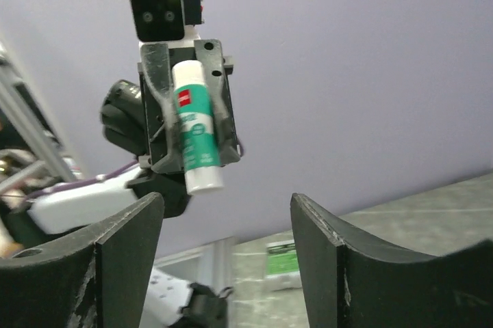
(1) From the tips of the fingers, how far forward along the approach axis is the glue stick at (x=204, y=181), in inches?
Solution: 0.4 inches
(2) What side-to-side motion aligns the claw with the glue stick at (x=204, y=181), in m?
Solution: left 0.012 meters
